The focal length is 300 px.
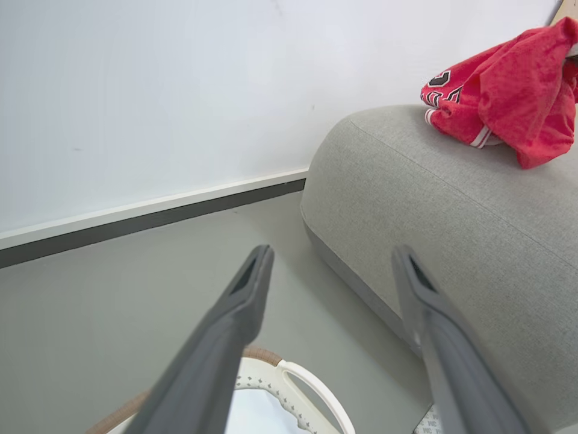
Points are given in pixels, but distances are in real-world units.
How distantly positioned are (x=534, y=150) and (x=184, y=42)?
0.559 meters

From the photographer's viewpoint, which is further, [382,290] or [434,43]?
[434,43]

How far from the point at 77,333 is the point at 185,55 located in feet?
1.592

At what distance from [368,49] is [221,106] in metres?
0.404

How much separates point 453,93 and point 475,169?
0.398ft

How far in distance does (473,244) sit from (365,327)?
30.0cm

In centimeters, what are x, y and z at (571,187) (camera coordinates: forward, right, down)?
(36.0, 39.5, -4.3)

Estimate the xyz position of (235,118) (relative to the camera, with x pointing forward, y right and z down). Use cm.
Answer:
(65.3, -11.0, -20.9)

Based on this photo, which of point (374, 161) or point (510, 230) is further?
point (374, 161)

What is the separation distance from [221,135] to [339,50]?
1.110 feet

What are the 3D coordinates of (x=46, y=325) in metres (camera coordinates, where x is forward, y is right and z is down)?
(0.489, -0.380, 0.172)

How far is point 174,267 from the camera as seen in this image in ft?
2.014

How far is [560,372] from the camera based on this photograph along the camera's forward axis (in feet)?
0.931

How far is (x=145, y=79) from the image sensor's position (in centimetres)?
51.7

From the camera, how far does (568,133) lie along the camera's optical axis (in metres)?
0.357

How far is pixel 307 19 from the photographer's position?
23.80 inches

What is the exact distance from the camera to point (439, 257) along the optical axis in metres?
0.372

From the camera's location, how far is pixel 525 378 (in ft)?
1.027

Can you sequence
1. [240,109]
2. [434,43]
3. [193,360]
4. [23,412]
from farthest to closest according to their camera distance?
[434,43] → [240,109] → [23,412] → [193,360]

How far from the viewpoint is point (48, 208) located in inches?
21.81

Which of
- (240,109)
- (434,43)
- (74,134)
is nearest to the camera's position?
(74,134)

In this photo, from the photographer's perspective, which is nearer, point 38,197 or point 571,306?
point 571,306

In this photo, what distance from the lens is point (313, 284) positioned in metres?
0.633
